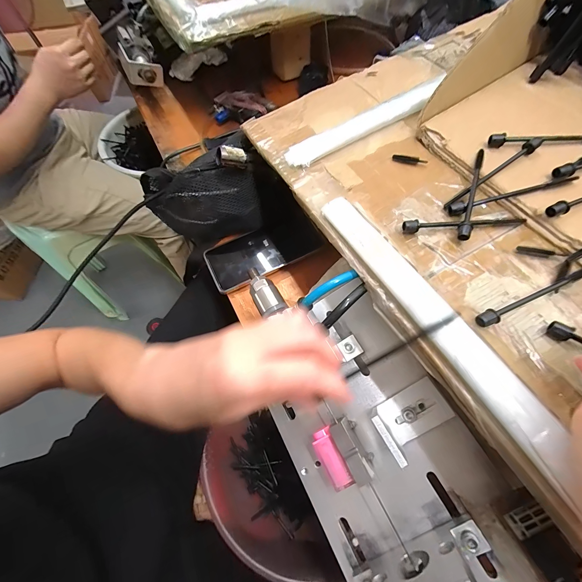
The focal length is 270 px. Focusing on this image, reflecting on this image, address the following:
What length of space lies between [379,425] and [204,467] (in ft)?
1.162

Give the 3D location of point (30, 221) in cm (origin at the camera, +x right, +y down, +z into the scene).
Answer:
(-66.0, -17.6, 69.3)

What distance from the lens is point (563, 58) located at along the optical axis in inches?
10.58

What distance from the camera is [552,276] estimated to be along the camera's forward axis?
21.2 cm

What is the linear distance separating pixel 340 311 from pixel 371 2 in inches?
22.19

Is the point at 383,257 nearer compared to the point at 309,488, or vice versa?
the point at 383,257

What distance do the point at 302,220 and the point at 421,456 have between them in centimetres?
43.8

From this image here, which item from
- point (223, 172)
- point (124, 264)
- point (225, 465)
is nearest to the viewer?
point (223, 172)

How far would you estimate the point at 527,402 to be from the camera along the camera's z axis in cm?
16.4

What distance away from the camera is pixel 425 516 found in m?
0.231

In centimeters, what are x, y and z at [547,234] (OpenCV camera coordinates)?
(21.0, -4.7, 22.5)

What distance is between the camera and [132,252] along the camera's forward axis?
1290 mm

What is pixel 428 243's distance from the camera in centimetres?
23.6

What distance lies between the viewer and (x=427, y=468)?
23.8 cm

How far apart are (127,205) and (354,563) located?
0.830m

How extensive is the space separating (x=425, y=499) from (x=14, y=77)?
0.953m

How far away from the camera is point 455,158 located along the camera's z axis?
269 millimetres

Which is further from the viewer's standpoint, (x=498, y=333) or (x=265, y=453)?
(x=265, y=453)

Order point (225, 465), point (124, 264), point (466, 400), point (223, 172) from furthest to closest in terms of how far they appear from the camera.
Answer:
point (124, 264), point (225, 465), point (223, 172), point (466, 400)

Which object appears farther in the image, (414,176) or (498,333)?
(414,176)

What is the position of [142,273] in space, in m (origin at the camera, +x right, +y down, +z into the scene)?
(-0.745, -0.088, 1.379)

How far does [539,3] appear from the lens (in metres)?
0.263
